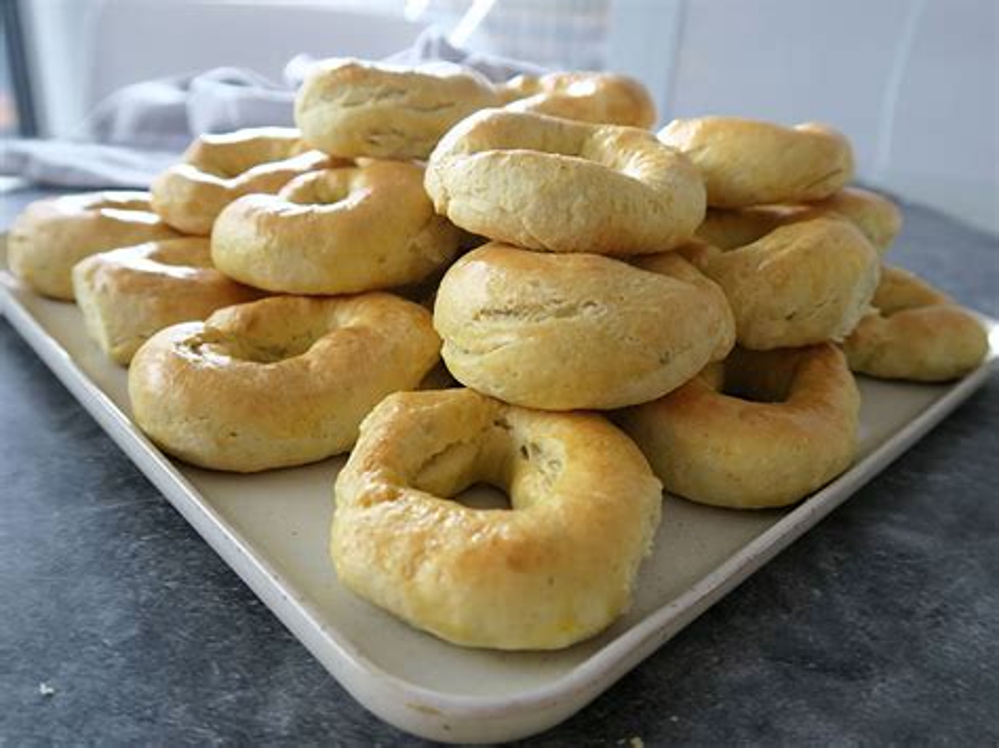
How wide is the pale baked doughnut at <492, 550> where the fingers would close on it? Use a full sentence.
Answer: The physical width of the pale baked doughnut at <492, 550> comes out to 3.8 inches.
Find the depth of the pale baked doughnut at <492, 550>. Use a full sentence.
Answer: The pale baked doughnut at <492, 550> has a depth from the camera of 15.9 inches.
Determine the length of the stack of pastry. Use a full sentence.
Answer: Measured along its longest side, the stack of pastry is about 13.8 inches.
